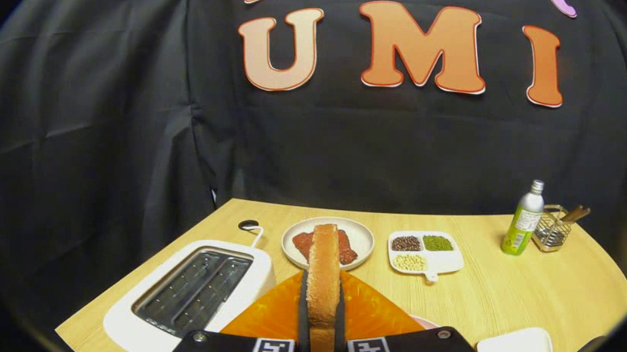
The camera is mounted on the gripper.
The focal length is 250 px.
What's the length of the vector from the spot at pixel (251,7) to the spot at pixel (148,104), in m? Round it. 0.57 m
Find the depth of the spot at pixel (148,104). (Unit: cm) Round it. 72 cm
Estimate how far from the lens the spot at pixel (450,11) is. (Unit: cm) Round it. 51 cm
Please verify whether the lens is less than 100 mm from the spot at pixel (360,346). yes
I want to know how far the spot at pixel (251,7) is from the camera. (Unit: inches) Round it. 29 in
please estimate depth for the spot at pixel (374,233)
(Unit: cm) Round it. 60 cm
